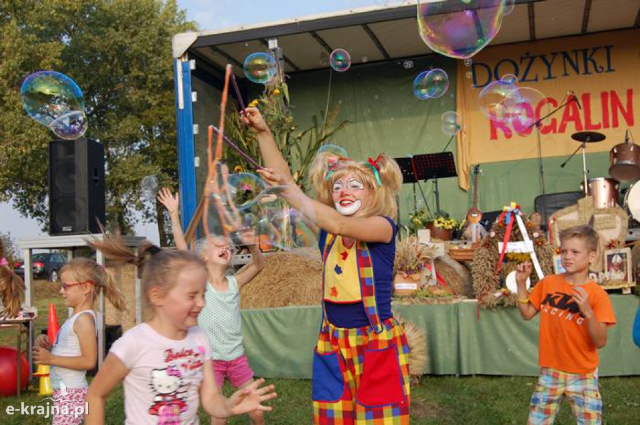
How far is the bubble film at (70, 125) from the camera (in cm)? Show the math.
Opposite edges: (49, 125), (87, 125)
Real span ~ 37.6 cm
Span in the image = 87 - 49 = 38 px
Focal length ~ 680 px
Depth = focal length * real span / span in the image = 680 * 37.6 / 38 = 672.8 cm
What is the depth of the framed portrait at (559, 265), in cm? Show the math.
Opposite edges: (556, 254), (560, 273)
Real span ~ 18.2 cm
Span in the image = sqrt((560 - 556)**2 + (273 - 254)**2) = 19 px
Depth = focal length * real span / span in the image = 680 * 18.2 / 19 = 651.4 cm
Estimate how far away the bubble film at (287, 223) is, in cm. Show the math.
Opposite edges: (258, 229), (317, 229)
Real span ~ 32.4 cm
Span in the image = 317 - 258 = 59 px
Depth = focal length * real span / span in the image = 680 * 32.4 / 59 = 373.4 cm
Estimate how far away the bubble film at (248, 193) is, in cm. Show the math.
Opposite edges: (244, 171), (244, 210)
Real span ~ 24.4 cm
Span in the image = 210 - 171 = 39 px
Depth = focal length * real span / span in the image = 680 * 24.4 / 39 = 425.4 cm
